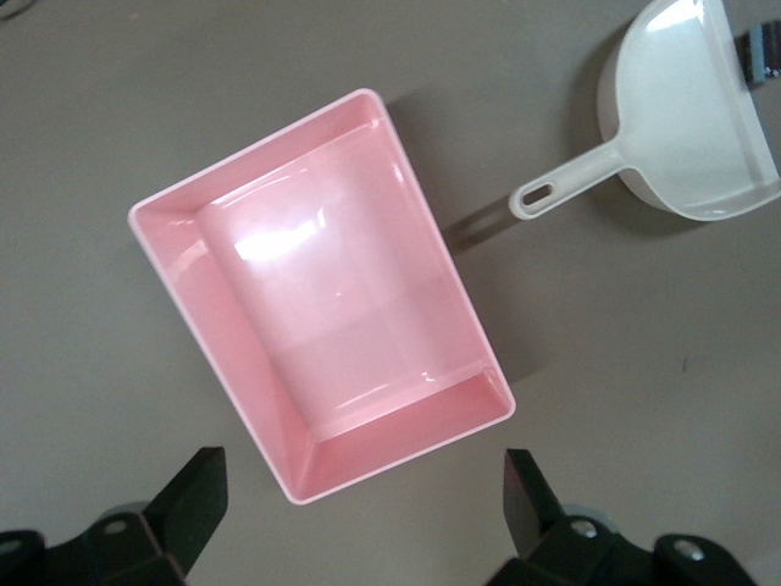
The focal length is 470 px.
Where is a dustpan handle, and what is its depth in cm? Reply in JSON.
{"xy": [601, 164], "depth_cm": 42.8}
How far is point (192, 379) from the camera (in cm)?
53.7
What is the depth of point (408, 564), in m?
0.59
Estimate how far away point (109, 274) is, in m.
0.51
